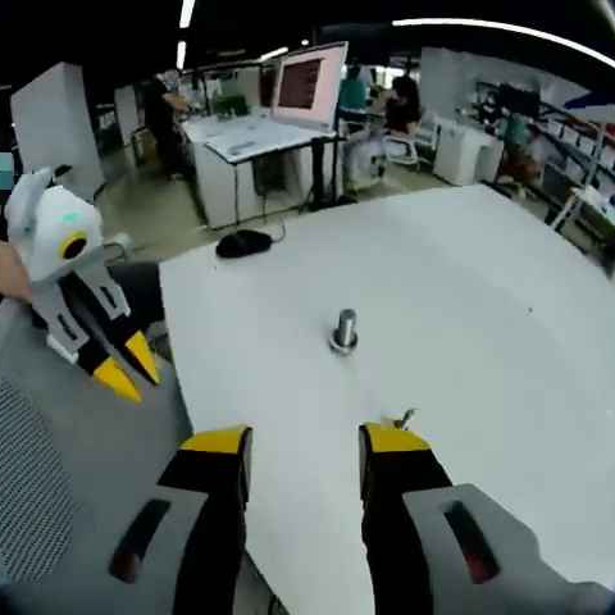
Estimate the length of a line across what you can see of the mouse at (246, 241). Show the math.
Physical size ≈ 11.2 cm
Endpoints: (215, 249), (270, 236)
Apparent size = sqrt((270 - 215)^2 + (249 - 236)^2) = 57 px
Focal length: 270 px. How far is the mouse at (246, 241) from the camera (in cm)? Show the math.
Depth = focal length * physical size / apparent size = 270 * 11.2 / 57 = 53.1 cm
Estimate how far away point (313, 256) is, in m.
0.51
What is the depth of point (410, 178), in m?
2.84
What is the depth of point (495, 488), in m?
0.20
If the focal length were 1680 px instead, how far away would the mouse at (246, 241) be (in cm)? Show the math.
Depth = focal length * physical size / apparent size = 1680 * 11.2 / 57 = 330.1 cm
